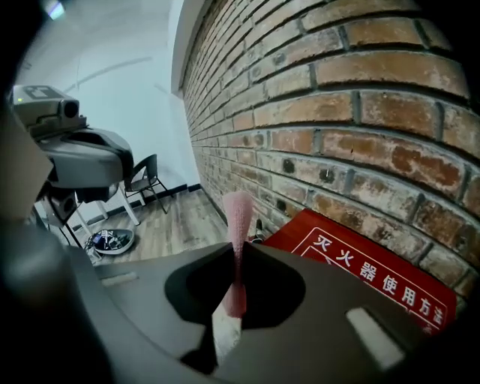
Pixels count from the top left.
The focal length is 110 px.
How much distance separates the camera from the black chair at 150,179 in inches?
Approximately 43.9 inches.
